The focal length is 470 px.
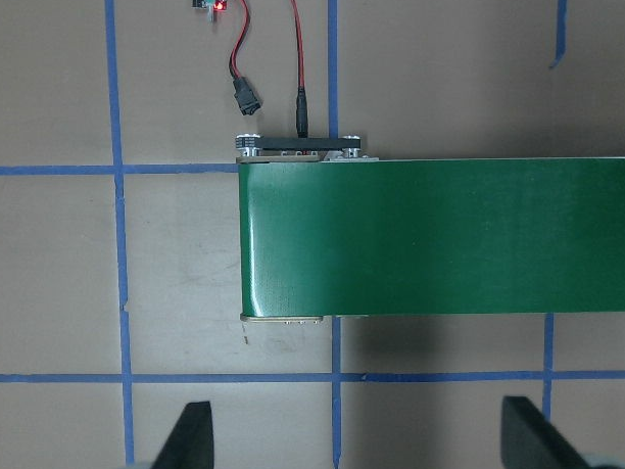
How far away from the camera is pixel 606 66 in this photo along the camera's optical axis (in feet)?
1.662

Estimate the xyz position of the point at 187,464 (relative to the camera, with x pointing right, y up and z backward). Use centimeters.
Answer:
(-3.2, -5.8, -11.9)

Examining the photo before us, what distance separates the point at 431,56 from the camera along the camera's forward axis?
0.509m

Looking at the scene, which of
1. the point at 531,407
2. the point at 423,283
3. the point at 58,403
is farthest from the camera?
the point at 58,403

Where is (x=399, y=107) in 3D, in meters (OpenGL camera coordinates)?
(0.095, 0.137, -0.514)

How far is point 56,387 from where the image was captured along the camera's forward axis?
545 mm

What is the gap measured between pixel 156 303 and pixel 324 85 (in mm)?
306

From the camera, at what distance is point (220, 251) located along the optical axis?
53.0 cm

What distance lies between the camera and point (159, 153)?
1.716 ft

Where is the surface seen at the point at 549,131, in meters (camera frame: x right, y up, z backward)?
(0.258, 0.112, -0.513)

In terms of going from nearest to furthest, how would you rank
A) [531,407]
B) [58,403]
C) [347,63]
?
[531,407] → [347,63] → [58,403]

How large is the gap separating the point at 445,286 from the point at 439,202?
3.18 inches

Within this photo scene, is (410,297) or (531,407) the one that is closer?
(531,407)

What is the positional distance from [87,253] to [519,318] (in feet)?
1.606

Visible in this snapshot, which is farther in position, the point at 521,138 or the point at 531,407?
the point at 521,138

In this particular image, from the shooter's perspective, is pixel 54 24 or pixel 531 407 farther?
pixel 54 24

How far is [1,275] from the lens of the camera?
0.537 m

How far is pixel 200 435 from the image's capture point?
0.131 metres

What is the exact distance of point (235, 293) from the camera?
0.533 metres

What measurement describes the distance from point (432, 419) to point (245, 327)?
0.781 feet

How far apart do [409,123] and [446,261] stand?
16.1 cm

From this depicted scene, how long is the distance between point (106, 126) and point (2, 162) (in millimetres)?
125

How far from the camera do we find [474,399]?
536mm
